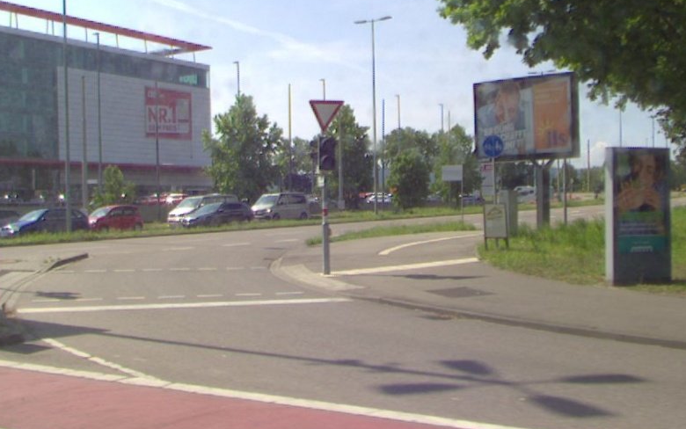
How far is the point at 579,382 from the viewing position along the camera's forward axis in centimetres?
821

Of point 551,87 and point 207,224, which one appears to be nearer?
point 551,87

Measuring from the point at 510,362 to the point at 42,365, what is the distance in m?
4.94

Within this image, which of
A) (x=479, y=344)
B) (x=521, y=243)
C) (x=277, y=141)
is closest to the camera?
(x=479, y=344)

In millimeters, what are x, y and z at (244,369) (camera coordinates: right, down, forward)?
(-998, 1506, 8676)

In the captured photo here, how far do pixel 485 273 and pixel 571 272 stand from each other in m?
1.74

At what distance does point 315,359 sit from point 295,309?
4804 mm

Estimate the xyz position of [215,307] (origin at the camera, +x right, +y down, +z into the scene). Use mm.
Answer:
(-2112, 1479, 14148)

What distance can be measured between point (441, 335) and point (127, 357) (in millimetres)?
4091

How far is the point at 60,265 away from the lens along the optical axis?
862 inches

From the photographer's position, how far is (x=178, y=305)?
14359 mm

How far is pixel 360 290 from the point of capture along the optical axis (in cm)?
1660

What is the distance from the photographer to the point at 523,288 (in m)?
15.6

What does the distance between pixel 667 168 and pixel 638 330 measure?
6.13 m

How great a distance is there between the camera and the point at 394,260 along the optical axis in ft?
72.9

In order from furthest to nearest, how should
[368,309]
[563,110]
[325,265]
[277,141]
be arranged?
[277,141] > [563,110] > [325,265] > [368,309]

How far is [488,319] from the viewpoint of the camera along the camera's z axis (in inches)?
502

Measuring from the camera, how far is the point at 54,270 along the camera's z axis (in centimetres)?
2080

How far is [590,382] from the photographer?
8.11 m

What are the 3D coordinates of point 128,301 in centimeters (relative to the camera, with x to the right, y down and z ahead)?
(-374, 146, 1489)

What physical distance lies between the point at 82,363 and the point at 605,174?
10.4 metres

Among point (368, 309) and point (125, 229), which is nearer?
point (368, 309)

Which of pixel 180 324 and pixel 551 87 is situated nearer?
pixel 180 324
